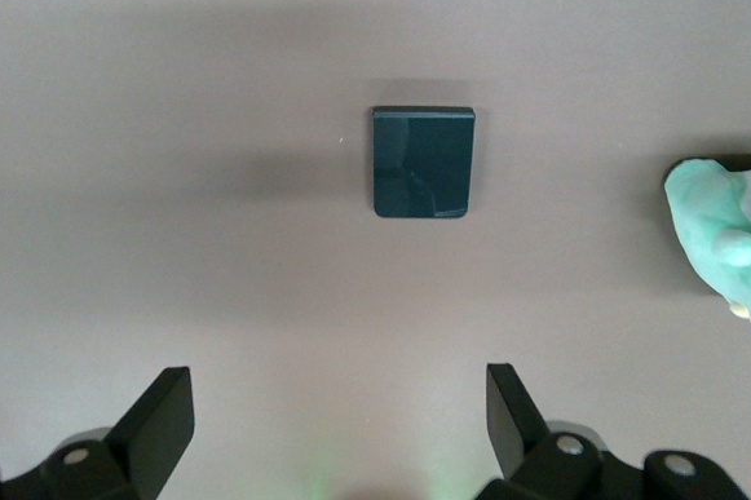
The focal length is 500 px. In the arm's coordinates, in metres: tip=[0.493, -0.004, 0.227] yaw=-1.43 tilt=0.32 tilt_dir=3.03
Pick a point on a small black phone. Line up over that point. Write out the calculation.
Small black phone: at (422, 160)
Spot straight below the gripper: (378, 149)
Gap right in the image ≈ 0.031 m
Gap up in the image ≈ -0.008 m
Image right, in the arm's axes = (cos(yaw), sin(yaw)) = (cos(-1.43), sin(-1.43)) = (0.140, -0.990)
Image up, in the arm's axes = (-sin(yaw), cos(yaw)) = (0.990, 0.140)
Move = gap right * image right + gap up * image up = 0.031 * (0.140, -0.990) + (-0.008) * (0.990, 0.140) = (-0.004, -0.032) m
Target = tip + move = (0.493, -0.004) + (-0.004, -0.032) = (0.489, -0.036) m
Length of the move = sqrt((-0.004)^2 + (-0.032)^2) = 0.032 m
Lined up before the move (within 0.02 m)? 0.032 >= 0.02, so no
